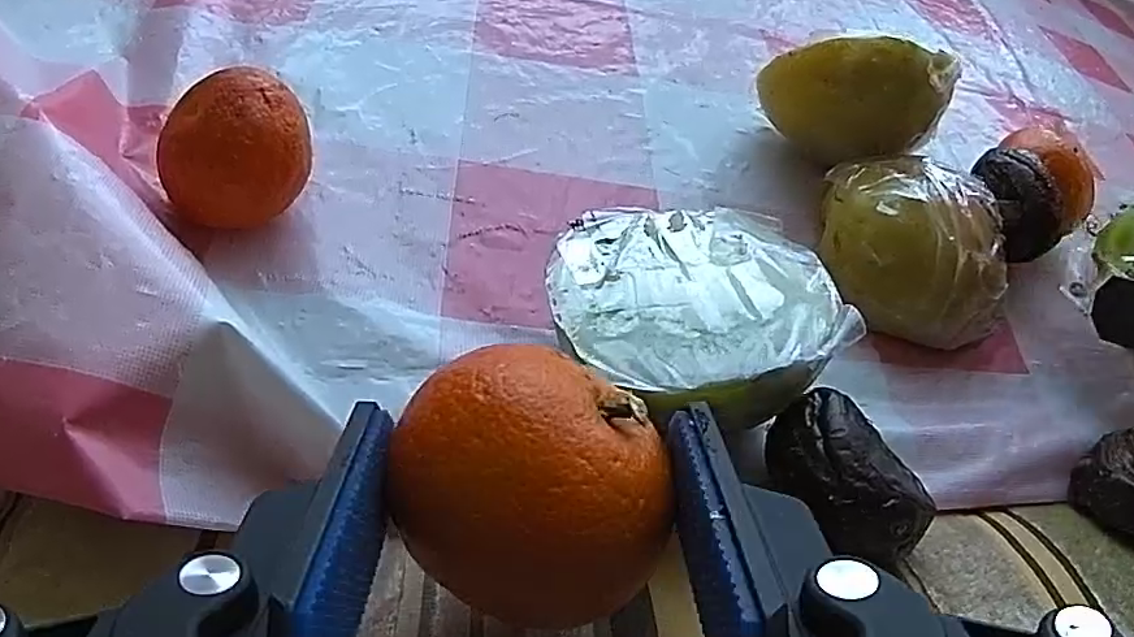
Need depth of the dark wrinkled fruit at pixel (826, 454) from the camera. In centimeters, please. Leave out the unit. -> 13.7
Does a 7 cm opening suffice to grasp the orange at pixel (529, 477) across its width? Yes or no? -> yes
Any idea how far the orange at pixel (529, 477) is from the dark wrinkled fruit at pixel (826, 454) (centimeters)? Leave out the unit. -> 6.6
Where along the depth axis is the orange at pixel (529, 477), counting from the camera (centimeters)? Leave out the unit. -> 10.1
